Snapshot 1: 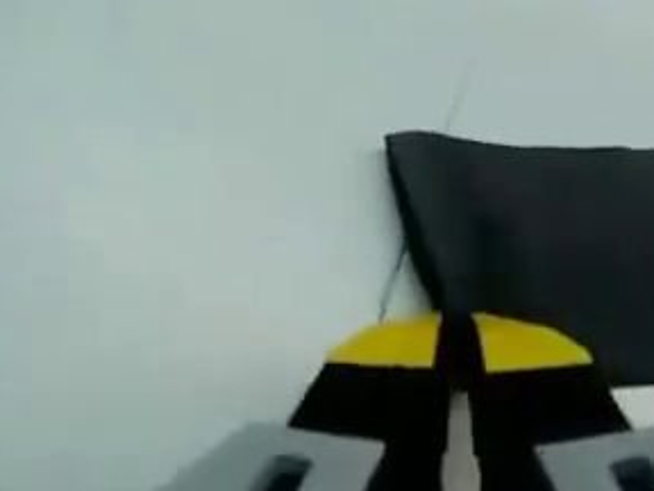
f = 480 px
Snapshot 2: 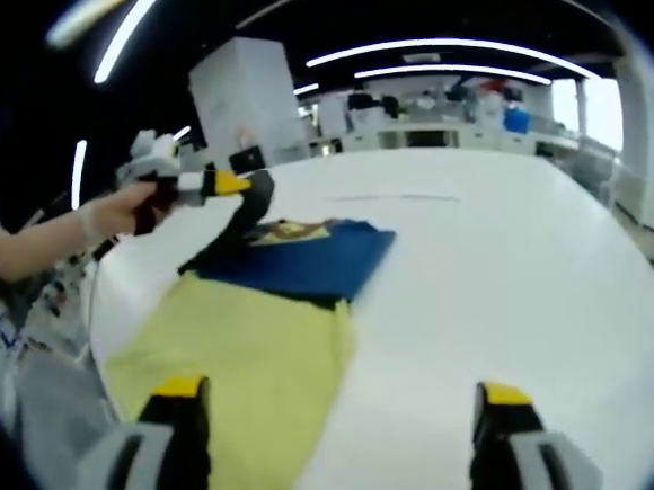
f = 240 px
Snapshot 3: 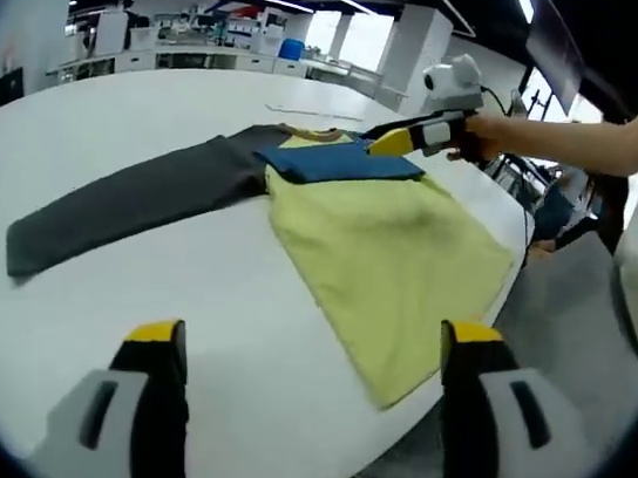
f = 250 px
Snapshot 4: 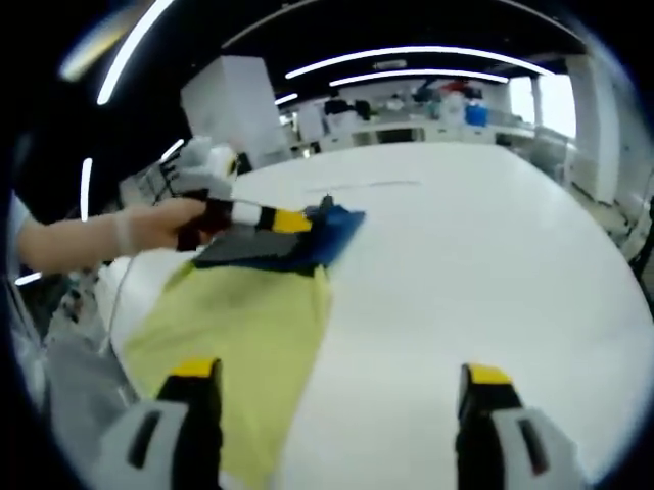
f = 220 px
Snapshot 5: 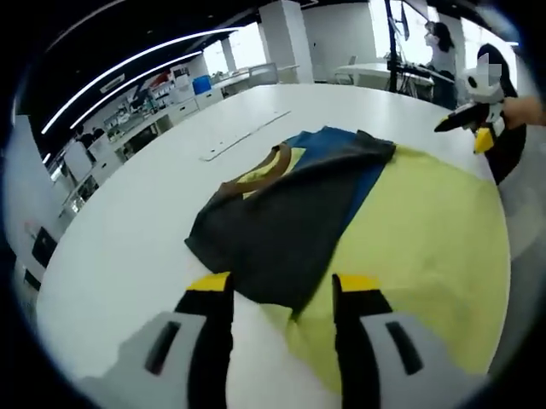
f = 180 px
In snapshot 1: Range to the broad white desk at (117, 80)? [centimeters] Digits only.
19.1
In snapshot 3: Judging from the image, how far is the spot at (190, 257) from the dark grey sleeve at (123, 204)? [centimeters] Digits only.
10.0
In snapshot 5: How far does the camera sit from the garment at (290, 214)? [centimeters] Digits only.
20.6
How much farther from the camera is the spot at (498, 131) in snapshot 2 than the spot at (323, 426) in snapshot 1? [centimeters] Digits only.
152.3
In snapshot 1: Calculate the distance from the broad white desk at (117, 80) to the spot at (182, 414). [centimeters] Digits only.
14.1
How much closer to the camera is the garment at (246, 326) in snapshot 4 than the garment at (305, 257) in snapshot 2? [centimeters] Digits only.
11.6
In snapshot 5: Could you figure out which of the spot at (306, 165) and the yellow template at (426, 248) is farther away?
spot at (306, 165)
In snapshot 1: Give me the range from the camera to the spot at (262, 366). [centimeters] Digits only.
13.4
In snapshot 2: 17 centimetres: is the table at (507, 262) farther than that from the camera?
Yes.
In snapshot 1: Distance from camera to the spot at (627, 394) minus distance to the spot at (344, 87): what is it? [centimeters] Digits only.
-6.8
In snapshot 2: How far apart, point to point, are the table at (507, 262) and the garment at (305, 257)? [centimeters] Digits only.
27.4
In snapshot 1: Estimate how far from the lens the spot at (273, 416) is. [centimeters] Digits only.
12.7
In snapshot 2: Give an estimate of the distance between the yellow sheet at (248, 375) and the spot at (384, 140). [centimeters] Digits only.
263.2
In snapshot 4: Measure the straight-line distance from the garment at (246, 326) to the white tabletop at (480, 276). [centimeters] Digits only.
26.8
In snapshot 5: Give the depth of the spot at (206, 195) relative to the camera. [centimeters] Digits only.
27.4
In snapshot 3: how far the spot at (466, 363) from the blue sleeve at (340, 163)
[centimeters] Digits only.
34.2
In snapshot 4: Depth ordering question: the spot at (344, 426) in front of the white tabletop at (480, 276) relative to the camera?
Yes.
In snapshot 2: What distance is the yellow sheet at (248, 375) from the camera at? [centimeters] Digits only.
18.7
